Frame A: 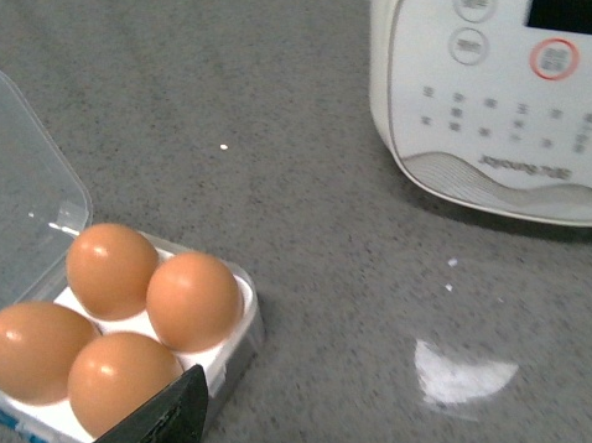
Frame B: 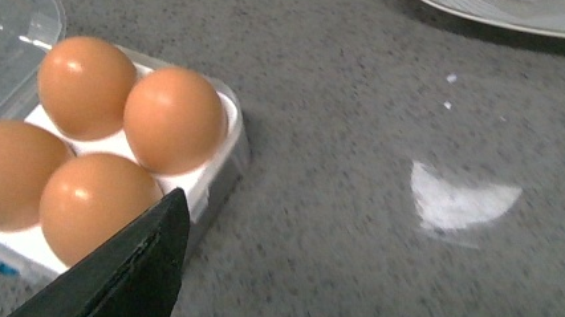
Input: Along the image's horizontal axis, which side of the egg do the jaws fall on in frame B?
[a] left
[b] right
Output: [b]
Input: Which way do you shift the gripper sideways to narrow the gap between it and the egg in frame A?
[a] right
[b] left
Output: [b]
